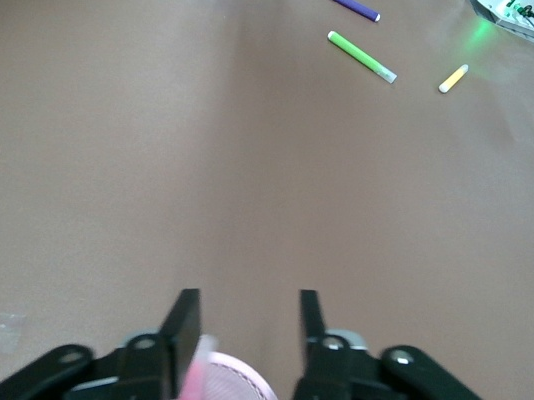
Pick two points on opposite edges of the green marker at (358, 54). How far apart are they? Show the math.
Real size ≈ 12.0 cm
Edges: (329, 34), (394, 79)
Size in pixels = √((394 - 329)² + (79 - 34)²) = 79 px
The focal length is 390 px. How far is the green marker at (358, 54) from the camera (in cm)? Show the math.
Distance = focal length × real size / size in pixels = 390 × 12.0 / 79 = 59.2 cm
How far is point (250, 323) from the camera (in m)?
0.303
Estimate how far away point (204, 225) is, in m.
0.342
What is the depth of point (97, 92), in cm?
39.1
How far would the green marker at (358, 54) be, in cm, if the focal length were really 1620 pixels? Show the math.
Distance = focal length × real size / size in pixels = 1620 × 12.0 / 79 = 246.1 cm
